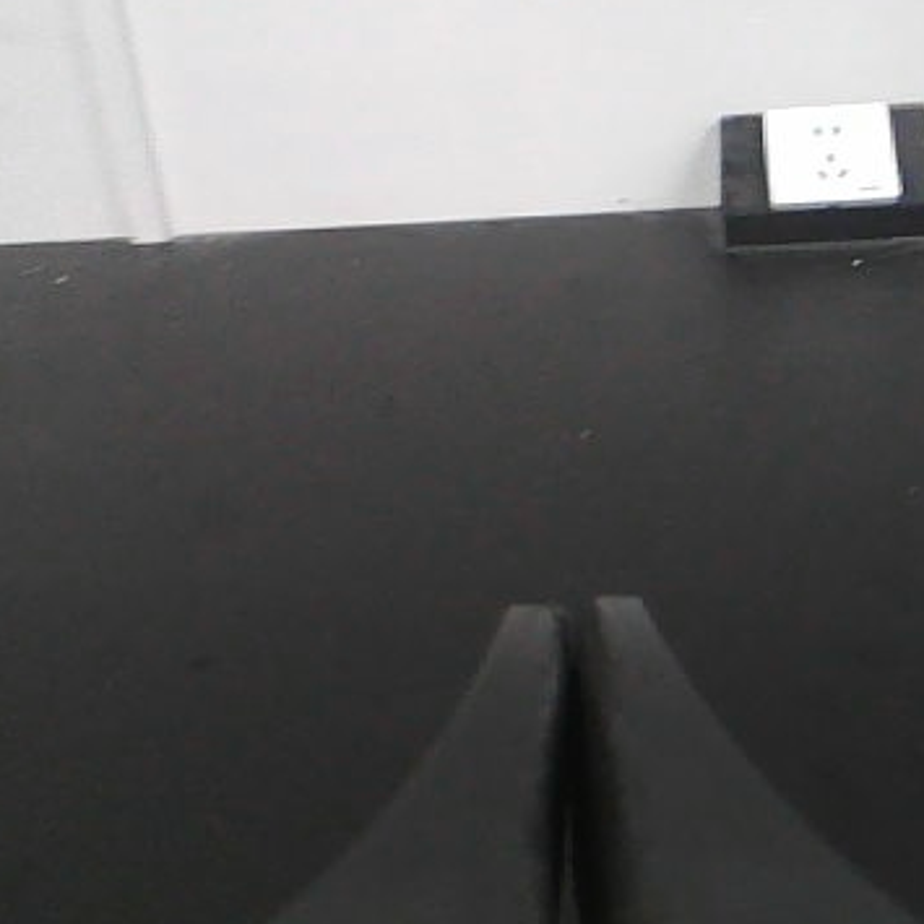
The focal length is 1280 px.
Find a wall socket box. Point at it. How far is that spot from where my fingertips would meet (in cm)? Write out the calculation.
Where the fingertips would meet: at (573, 686), depth ≈ 12.0 cm
Wall socket box: at (828, 157), depth ≈ 86.7 cm
Ahead = object depth − fingertip depth = 86.7 − 12.0 = 74.7 cm
Right of the fingertips ≈ 17.4 cm
Down from the fingertips ≈ -17.2 cm
Distance = √(ahead² + right² + down²) = √(74.7² + 17.4² + (-17.2)²) = 78.6 cm
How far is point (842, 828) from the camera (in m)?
0.406
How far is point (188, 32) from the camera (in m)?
0.917
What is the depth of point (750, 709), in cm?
45.9
